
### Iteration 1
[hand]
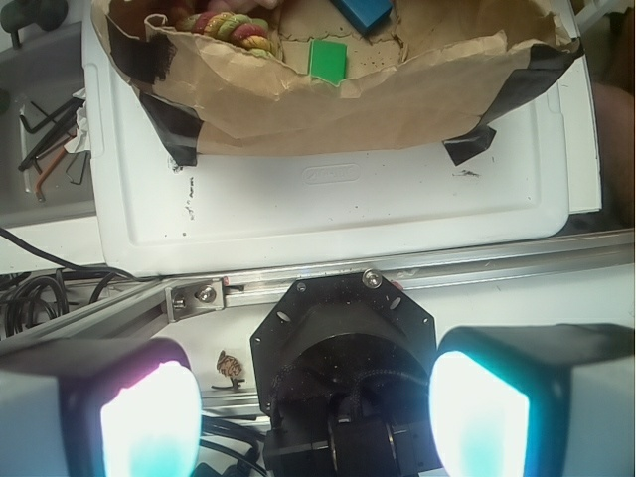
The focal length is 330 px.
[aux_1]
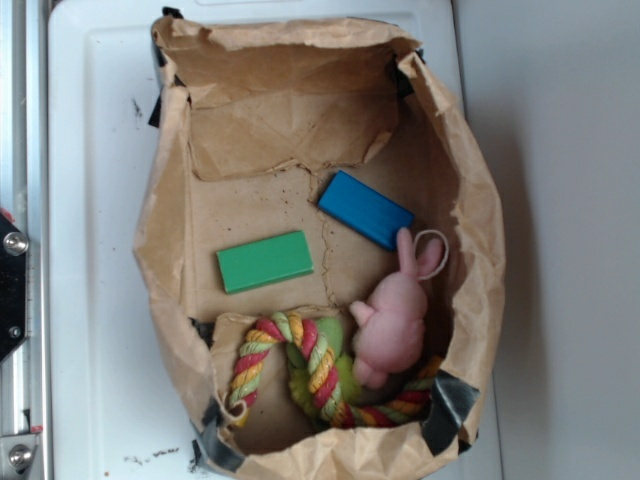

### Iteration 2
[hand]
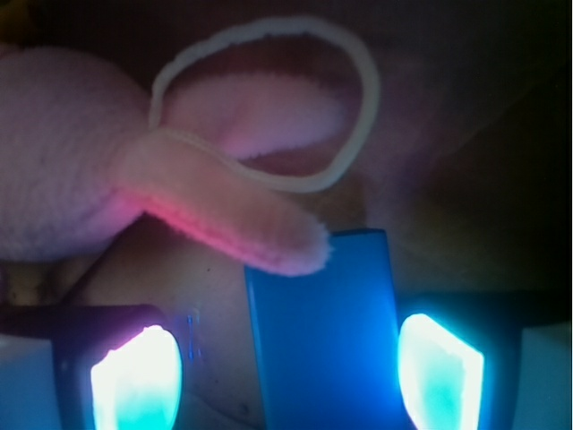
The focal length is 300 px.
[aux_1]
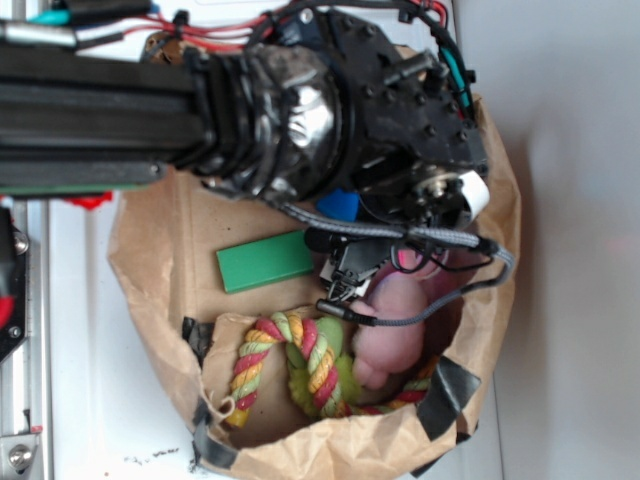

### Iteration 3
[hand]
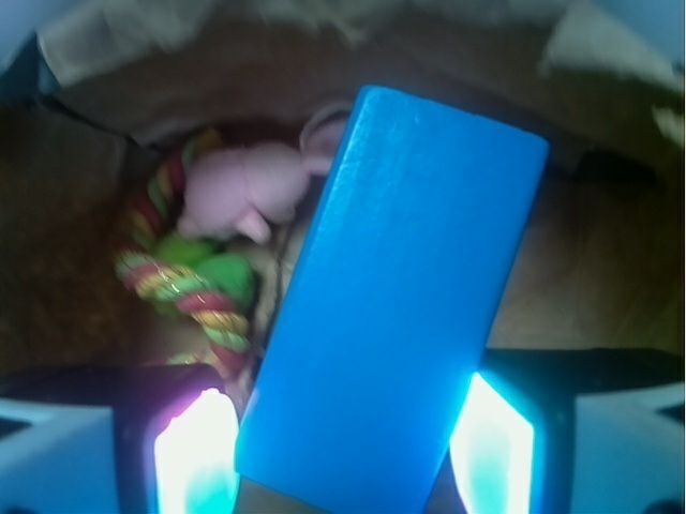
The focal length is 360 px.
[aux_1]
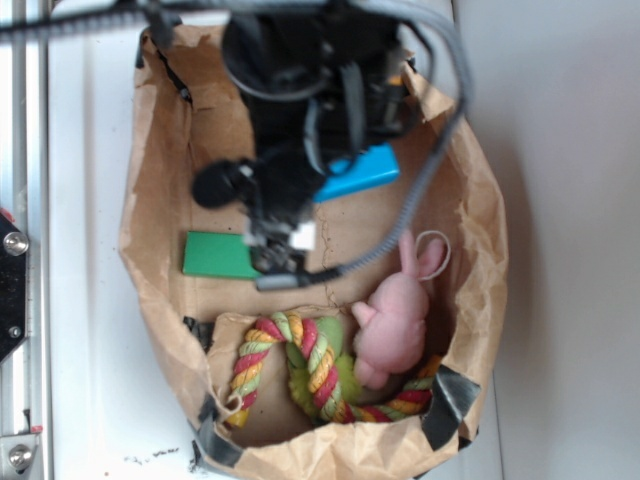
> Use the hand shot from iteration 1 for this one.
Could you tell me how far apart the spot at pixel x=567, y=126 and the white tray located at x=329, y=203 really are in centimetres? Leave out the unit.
23.0
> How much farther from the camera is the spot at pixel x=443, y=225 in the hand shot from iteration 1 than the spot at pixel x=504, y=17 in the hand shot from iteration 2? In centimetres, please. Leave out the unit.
17.4
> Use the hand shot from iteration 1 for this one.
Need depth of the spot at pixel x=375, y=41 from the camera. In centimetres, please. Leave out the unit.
27.5
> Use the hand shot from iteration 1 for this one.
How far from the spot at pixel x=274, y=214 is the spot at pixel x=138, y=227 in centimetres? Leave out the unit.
11.7
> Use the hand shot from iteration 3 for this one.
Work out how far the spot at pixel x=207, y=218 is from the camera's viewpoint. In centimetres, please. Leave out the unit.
16.1
